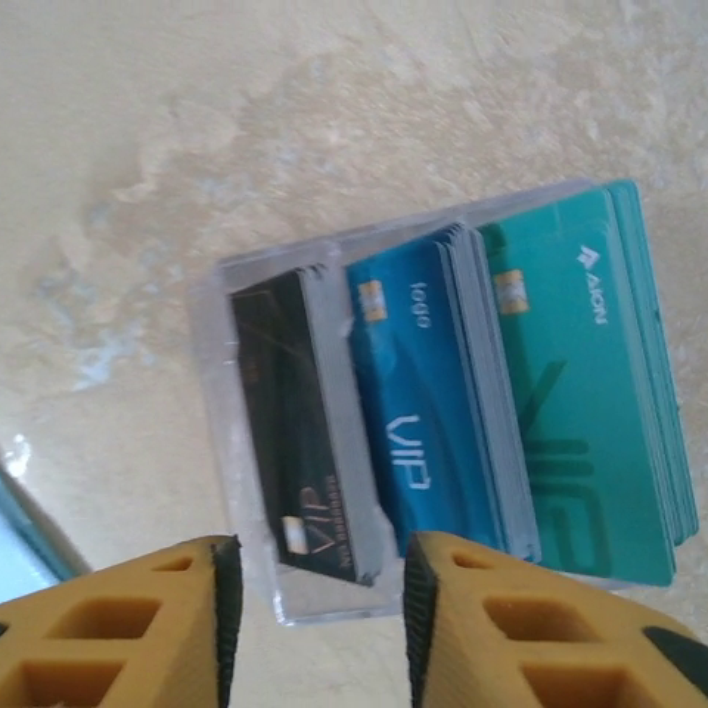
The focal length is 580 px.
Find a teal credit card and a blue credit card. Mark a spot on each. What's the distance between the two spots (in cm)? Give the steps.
Teal credit card: at (586, 353), depth ≈ 14.0 cm
Blue credit card: at (416, 387), depth ≈ 15.5 cm
Gap in the image plane ≈ 4.0 cm
Depth gap = 15.5 − 14.0 = 1.5 cm
Straight-line distance = √(gap in the image plane² + depth gap²) = √(4.0² + 1.5²) = 4.3 cm
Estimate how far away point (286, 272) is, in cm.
16.0
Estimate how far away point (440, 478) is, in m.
0.153
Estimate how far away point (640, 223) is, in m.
0.135
